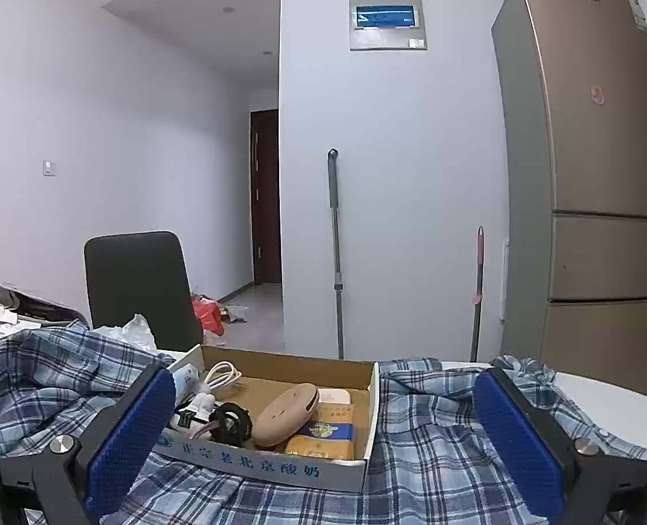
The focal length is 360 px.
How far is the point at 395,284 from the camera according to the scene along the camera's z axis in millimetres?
1425

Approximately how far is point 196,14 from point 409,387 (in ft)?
8.965

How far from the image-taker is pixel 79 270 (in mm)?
1733

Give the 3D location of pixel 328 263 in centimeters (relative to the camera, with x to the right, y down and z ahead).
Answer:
(2.1, 0.2, 147.1)

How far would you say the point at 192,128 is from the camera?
9.485 feet

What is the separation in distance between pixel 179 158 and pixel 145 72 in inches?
32.60

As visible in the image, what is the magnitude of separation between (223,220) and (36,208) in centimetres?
223.4

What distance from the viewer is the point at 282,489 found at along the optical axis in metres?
0.253

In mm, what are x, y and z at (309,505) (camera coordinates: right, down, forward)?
(-11, 190, 232)

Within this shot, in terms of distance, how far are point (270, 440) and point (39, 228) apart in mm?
1858

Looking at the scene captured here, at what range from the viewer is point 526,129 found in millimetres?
987

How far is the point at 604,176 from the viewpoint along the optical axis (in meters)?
0.757

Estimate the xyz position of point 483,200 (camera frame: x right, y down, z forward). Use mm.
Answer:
(637, -248, 1307)

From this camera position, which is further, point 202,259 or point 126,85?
point 202,259

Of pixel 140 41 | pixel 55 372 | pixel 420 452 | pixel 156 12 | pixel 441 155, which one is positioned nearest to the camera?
pixel 420 452

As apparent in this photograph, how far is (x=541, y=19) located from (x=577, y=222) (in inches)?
24.19

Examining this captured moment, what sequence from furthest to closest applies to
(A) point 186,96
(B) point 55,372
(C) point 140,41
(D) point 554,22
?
(A) point 186,96
(C) point 140,41
(D) point 554,22
(B) point 55,372

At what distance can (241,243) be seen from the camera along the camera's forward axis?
4.023 m

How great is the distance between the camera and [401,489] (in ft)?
0.786

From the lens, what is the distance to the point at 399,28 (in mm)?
1260

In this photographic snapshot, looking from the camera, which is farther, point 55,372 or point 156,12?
point 156,12

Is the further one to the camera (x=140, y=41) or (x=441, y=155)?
(x=140, y=41)

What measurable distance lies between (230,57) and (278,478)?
139.33 inches
